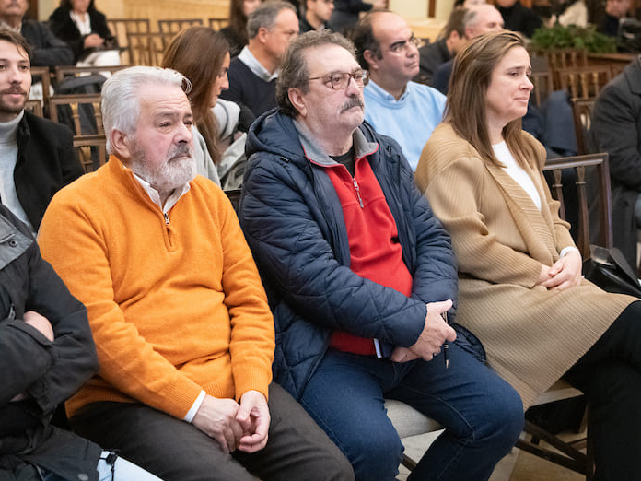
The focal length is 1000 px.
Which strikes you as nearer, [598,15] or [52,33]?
[52,33]

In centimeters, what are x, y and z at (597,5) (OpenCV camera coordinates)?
(267, -227, 961)

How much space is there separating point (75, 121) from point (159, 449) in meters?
2.24

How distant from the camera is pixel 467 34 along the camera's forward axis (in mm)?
5328

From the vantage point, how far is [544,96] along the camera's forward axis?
5.81 meters

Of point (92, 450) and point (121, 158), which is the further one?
point (121, 158)

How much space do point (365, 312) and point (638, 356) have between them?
2.61ft

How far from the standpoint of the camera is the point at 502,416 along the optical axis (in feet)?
8.18

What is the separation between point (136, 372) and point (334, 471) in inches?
18.5

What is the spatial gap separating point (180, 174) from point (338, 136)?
53cm

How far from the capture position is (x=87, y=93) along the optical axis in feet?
14.8

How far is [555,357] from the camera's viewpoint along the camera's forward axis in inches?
105

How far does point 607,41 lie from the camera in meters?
7.90

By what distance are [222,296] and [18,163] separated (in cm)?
93

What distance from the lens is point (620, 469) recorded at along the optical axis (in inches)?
105

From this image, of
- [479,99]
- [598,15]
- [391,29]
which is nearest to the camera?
[479,99]

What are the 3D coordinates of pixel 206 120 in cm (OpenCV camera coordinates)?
(-39, -41, 337)

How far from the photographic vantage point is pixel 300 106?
2.65m

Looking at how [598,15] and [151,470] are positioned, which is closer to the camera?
[151,470]

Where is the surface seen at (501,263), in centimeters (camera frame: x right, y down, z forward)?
(50, 7, 279)

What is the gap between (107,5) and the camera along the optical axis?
11.9 metres

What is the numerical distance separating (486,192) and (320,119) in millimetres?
590

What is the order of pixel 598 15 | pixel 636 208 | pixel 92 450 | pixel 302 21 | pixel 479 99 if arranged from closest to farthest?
pixel 92 450, pixel 479 99, pixel 636 208, pixel 302 21, pixel 598 15
